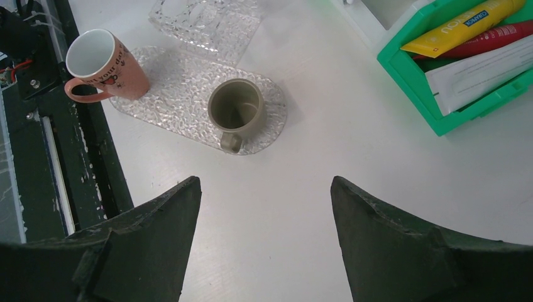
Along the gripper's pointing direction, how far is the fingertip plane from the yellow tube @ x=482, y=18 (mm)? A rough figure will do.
That'd be 209mm.
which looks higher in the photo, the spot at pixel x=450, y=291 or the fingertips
The fingertips are higher in the photo.
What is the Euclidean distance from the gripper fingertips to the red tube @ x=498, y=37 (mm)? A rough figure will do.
Around 334mm, I'd say.
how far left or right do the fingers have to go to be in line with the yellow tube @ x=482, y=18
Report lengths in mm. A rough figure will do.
230mm right to line up with the yellow tube @ x=482, y=18.
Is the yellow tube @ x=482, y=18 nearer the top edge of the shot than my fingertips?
Yes.
